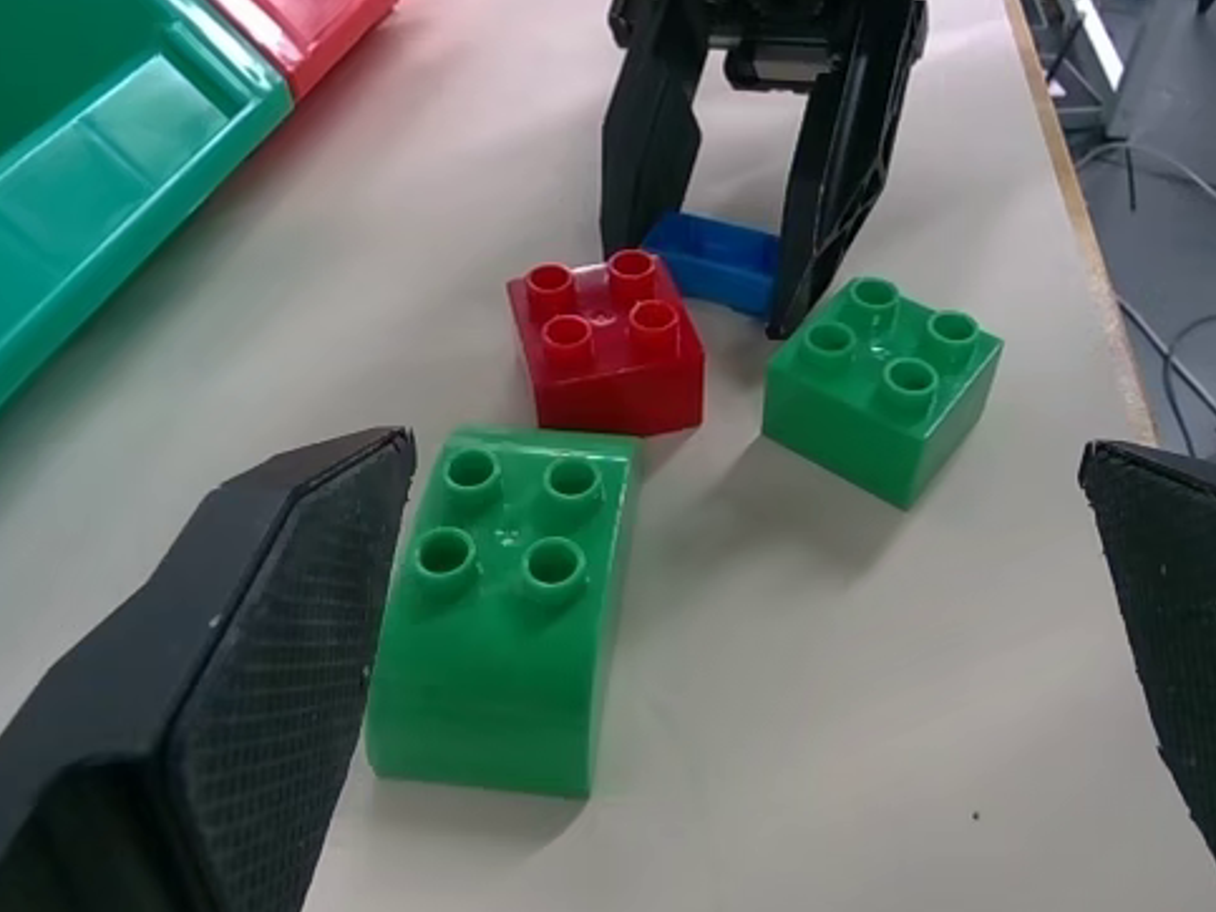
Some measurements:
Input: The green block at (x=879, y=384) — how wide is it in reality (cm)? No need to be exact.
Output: 4 centimetres.
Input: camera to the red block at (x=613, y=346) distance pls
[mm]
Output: 186 millimetres.
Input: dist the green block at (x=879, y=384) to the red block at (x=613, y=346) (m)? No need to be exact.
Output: 0.05 metres.
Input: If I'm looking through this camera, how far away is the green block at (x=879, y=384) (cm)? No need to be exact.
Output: 17 centimetres.
